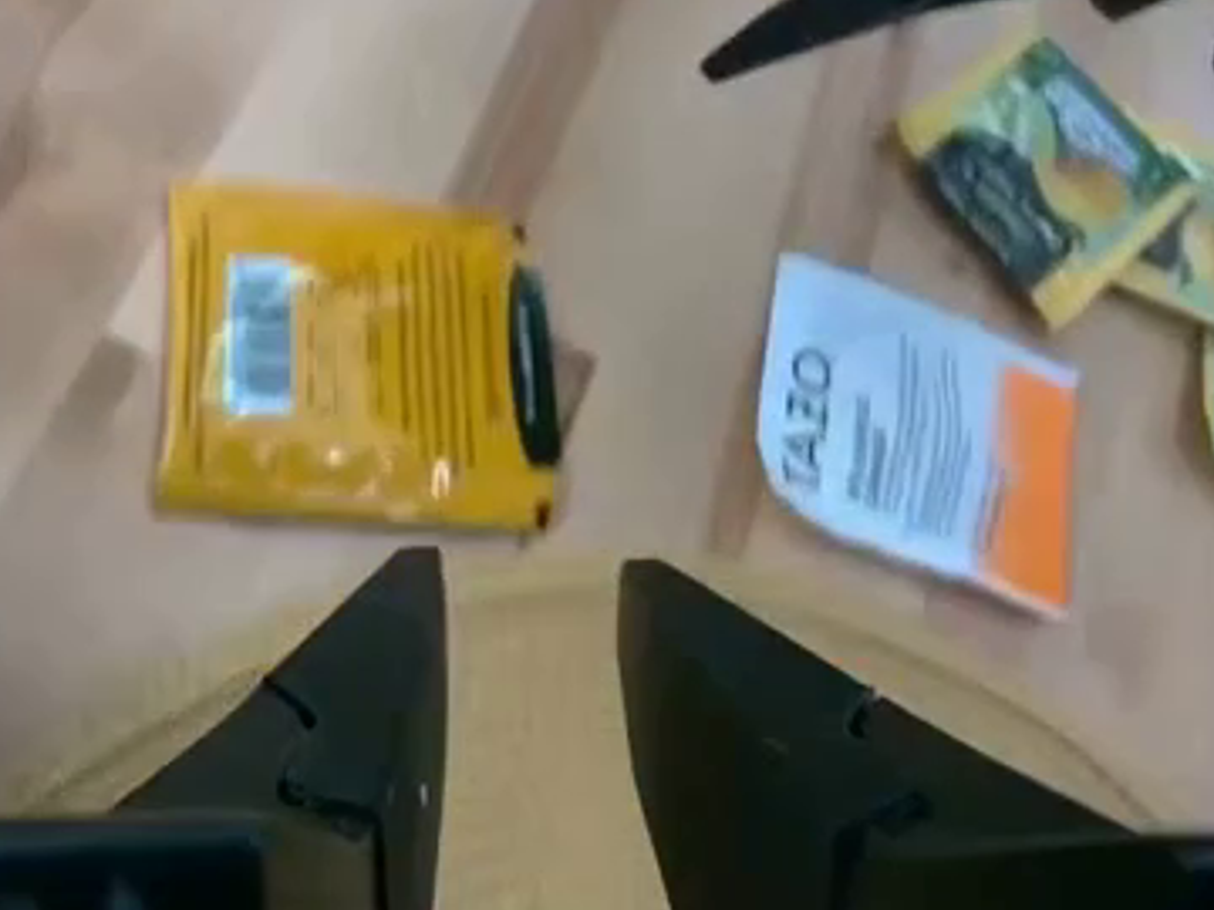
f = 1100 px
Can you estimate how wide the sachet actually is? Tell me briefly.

The sachet: about 84 mm.

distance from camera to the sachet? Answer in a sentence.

The depth is 203 mm.

